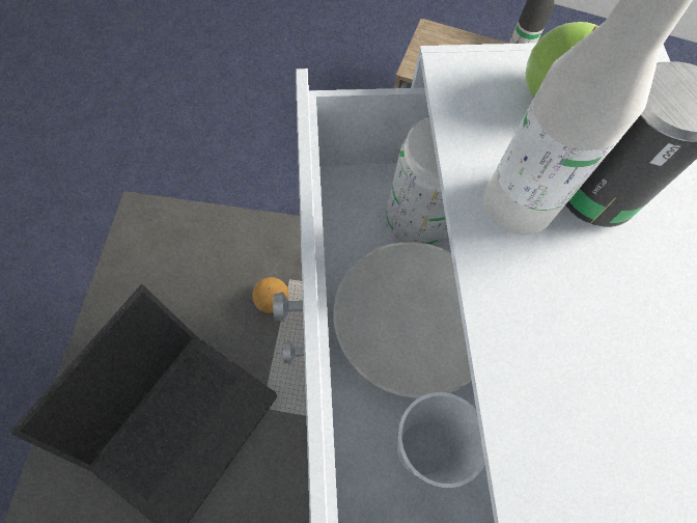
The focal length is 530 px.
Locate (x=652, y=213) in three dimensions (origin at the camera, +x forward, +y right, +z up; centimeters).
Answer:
(46.0, 25.5, 4.1)

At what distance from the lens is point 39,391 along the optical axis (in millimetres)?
1850

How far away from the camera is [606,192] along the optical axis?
1.346ft

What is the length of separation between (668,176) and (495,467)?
23.4 centimetres

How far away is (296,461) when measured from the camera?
3.267 ft

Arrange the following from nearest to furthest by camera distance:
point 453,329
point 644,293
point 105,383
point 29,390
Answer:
point 644,293 < point 453,329 < point 105,383 < point 29,390

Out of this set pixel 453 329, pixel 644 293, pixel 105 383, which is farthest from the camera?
pixel 105 383

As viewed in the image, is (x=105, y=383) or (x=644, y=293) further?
(x=105, y=383)

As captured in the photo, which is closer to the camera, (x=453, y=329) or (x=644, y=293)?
(x=644, y=293)

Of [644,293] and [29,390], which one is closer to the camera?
[644,293]

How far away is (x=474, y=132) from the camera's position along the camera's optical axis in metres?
0.486

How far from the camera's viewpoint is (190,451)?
0.978m

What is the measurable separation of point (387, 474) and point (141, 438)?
64.4 cm

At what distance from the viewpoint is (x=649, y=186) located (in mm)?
391

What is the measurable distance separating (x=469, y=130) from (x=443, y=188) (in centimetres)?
6.7

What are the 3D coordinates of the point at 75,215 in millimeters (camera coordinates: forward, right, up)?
(2145, -1125, 190)

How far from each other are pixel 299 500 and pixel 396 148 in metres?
0.675

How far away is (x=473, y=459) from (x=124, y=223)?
97.7 cm

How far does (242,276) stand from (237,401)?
10.51 inches

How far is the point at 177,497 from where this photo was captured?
37.23 inches

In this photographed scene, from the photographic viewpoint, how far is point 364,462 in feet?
1.702

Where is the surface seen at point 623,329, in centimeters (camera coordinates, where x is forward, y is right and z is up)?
(41.5, 20.9, -5.2)

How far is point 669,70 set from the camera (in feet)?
1.188
